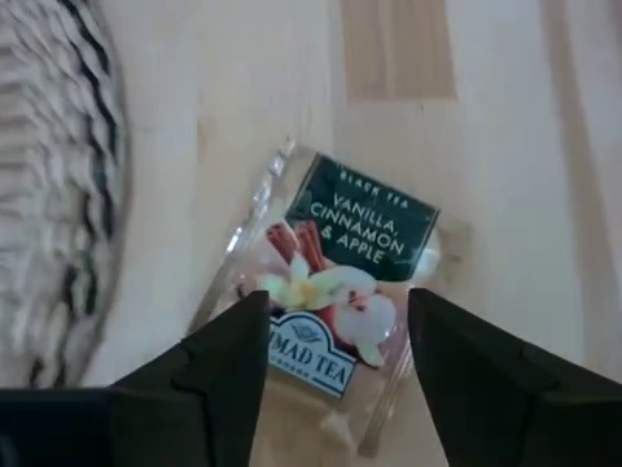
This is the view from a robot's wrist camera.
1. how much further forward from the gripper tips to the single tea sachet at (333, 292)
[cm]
about 1.8 cm
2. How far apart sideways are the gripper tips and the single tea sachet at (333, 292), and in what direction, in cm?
left 0.1 cm
